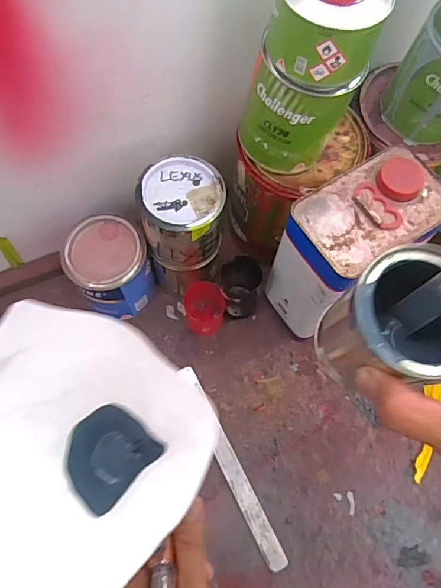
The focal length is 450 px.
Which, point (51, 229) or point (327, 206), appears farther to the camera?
point (51, 229)

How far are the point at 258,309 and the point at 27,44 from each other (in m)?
0.446

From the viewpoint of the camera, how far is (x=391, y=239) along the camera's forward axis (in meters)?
0.472

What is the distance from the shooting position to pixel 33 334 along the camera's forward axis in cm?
21.6

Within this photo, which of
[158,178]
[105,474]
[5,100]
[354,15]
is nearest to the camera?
[105,474]

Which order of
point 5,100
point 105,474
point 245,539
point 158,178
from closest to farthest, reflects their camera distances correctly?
point 105,474
point 5,100
point 158,178
point 245,539

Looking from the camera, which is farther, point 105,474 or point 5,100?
point 5,100

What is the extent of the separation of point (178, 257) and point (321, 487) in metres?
0.365

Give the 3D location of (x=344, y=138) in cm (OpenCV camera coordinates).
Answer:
(15.8, -19.8, 57.4)

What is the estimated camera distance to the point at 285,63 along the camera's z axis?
418 millimetres

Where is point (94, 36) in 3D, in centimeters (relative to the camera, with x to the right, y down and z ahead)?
(-12.3, -25.1, 44.2)

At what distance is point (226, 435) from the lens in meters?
0.632

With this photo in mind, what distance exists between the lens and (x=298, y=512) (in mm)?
603

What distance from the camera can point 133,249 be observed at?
0.584m

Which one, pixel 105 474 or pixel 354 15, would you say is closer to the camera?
pixel 105 474

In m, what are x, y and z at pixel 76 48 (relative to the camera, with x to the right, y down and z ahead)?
(-0.141, -0.241, 0.443)

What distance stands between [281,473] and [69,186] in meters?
0.475

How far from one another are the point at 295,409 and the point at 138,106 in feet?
1.478

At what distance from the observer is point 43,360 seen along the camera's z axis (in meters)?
0.226

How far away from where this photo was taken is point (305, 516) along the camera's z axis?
0.601 metres

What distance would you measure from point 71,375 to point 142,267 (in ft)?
1.203

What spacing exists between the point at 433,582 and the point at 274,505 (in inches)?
8.61

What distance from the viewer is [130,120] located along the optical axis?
0.525 meters
